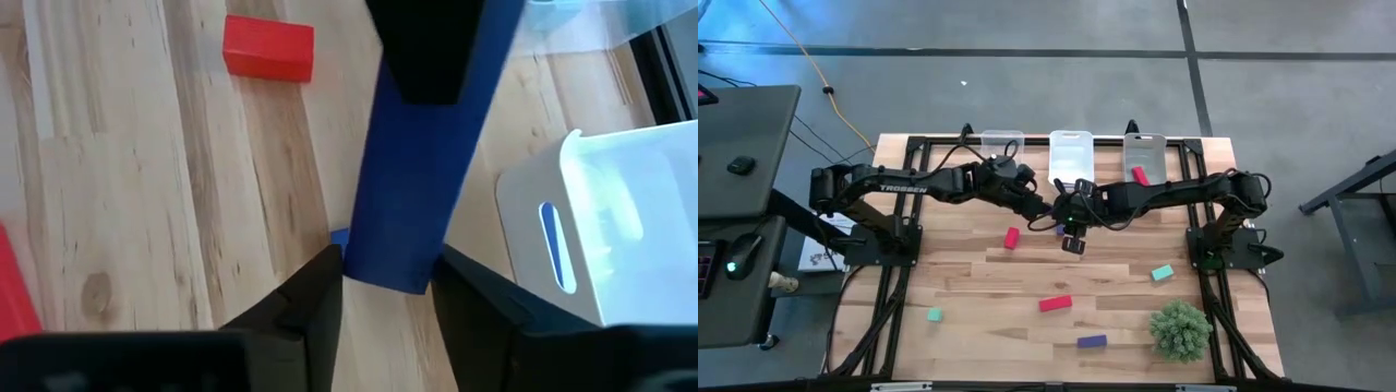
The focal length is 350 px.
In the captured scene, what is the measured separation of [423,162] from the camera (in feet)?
0.280

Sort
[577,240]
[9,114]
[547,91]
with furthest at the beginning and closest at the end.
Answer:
[547,91] → [9,114] → [577,240]

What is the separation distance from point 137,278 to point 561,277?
28.7 cm

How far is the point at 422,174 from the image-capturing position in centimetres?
8.6

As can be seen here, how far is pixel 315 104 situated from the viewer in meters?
0.266

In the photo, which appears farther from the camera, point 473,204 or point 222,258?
point 473,204

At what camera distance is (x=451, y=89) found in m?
0.073

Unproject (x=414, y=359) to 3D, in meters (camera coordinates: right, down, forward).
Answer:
(0.043, 0.116, 0.251)

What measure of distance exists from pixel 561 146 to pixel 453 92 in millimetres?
166

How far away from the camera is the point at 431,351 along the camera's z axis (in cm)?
25.4

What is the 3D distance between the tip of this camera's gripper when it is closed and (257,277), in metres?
0.155

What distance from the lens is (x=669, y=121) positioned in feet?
1.076

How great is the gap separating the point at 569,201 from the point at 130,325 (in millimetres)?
277

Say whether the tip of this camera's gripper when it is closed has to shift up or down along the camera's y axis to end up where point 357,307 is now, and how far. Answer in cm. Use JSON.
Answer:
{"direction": "down", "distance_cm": 6.0}

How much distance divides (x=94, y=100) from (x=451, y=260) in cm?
26.1

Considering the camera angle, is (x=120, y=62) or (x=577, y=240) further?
(x=120, y=62)

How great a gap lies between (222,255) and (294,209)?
5.7cm

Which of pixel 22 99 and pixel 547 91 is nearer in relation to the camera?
pixel 22 99

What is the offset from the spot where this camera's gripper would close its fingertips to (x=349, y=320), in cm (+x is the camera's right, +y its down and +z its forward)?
(-1.5, 6.8, 13.7)

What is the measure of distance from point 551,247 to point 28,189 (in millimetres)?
356

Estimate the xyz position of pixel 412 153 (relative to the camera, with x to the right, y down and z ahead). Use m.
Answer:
(0.014, -0.011, 0.085)

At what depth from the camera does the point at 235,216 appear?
0.242 m

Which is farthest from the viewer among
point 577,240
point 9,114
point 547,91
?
point 547,91

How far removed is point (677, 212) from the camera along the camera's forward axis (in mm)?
310

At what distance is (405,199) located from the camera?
9.0 centimetres

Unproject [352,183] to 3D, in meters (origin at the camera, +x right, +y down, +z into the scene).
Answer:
(-0.002, -0.010, 0.262)

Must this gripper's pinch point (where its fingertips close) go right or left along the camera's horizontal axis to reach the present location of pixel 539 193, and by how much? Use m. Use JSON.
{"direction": "right", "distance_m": 0.109}
